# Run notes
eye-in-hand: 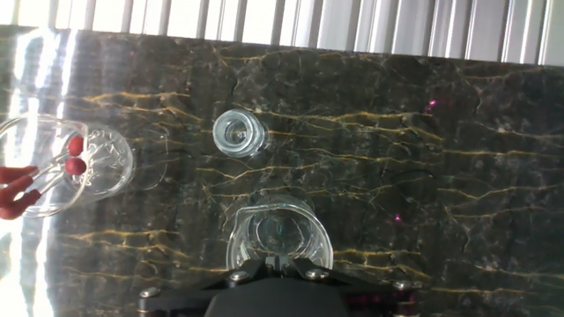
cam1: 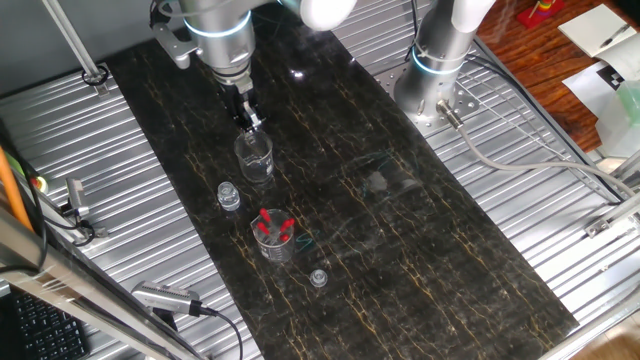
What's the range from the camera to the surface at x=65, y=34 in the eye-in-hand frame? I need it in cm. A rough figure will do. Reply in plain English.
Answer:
It's roughly 42 cm from the lens.
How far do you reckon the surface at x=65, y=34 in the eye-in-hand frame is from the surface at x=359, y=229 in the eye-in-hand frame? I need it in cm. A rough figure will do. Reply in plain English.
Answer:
That's roughly 38 cm.
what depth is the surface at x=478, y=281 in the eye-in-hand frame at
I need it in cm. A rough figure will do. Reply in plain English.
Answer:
Maybe 44 cm.
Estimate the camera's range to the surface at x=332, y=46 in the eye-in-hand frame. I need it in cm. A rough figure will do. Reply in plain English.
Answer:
43 cm.
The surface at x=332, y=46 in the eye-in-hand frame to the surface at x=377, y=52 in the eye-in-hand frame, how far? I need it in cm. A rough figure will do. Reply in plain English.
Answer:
About 5 cm.
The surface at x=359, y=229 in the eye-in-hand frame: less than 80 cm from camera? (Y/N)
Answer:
Y
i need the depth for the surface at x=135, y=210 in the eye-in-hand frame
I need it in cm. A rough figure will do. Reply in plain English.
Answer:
Roughly 43 cm.
